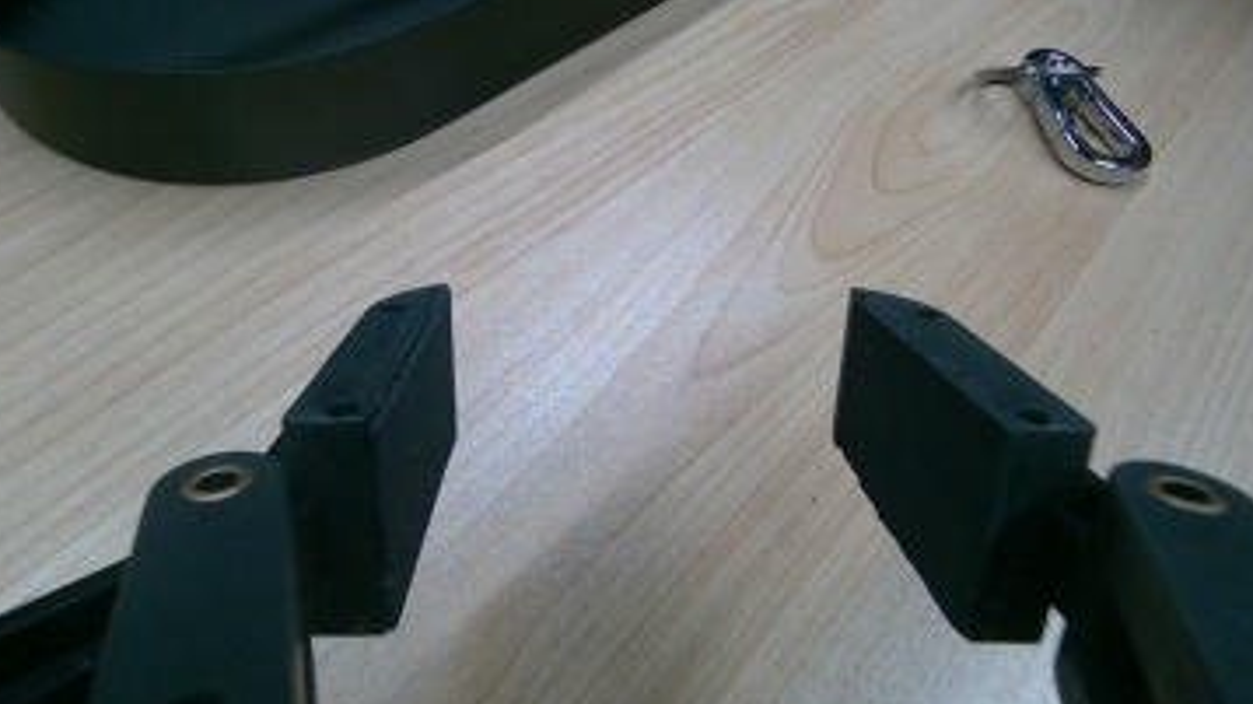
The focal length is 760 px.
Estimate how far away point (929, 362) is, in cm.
7.9
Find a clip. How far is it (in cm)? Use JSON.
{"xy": [1079, 117], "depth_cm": 20.2}
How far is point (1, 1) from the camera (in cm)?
20.9
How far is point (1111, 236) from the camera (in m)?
0.180
